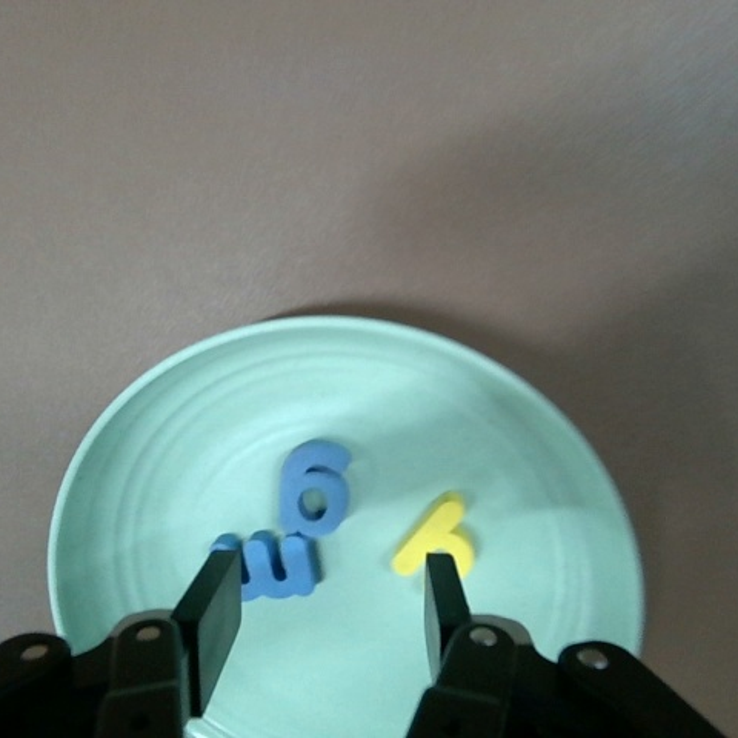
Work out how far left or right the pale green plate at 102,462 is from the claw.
Left by 81 millimeters

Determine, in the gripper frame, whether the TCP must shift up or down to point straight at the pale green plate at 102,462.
Up

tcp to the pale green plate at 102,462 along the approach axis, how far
42 millimeters

